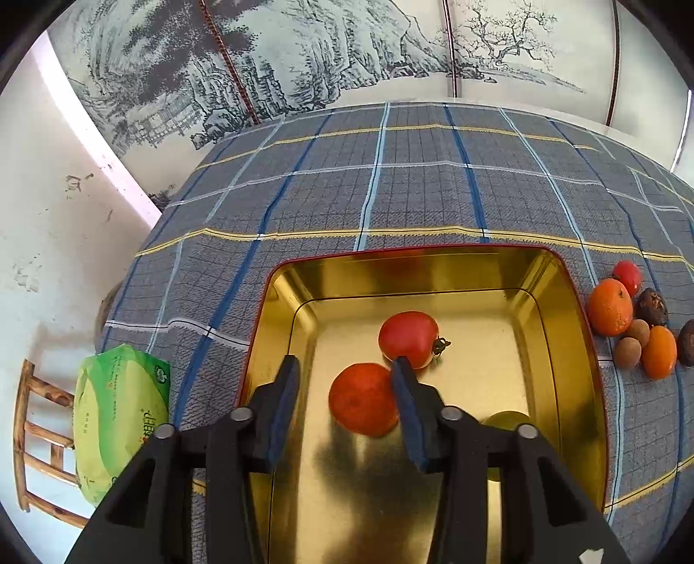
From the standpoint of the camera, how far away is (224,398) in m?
0.160

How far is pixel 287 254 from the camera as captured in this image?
22.7 cm

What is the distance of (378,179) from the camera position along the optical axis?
0.261 meters

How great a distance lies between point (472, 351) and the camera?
0.151m

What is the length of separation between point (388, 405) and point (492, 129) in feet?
1.280

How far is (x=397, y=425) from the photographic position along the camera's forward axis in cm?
13.8

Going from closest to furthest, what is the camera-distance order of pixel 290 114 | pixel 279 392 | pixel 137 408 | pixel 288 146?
pixel 279 392, pixel 137 408, pixel 288 146, pixel 290 114

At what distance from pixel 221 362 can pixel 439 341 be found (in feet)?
0.484

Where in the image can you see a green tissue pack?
[117, 417]

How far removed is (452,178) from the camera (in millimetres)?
240

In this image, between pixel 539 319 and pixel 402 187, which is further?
pixel 402 187

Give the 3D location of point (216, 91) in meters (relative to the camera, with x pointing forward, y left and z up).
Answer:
(0.449, 0.312, 0.493)

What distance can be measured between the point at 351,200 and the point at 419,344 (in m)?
0.167

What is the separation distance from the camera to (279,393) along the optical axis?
87 mm

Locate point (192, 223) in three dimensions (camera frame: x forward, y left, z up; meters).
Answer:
(0.303, 0.201, 0.095)

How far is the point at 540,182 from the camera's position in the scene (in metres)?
0.217

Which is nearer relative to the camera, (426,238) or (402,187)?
(426,238)

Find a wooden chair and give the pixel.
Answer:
(35,438)

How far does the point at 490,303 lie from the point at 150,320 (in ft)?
1.022
